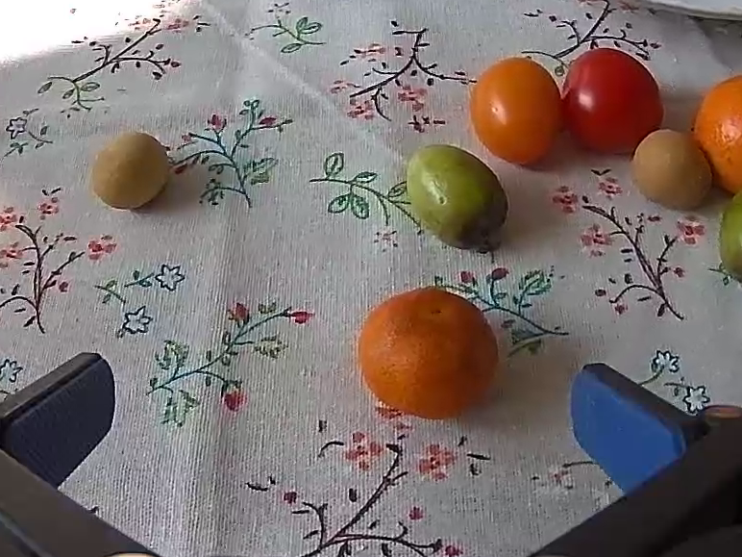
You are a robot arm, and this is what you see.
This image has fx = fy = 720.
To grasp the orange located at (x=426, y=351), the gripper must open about 3.7 cm.
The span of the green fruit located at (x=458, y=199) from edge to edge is 3.3 cm.
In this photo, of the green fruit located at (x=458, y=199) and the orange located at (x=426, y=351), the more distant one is the green fruit.
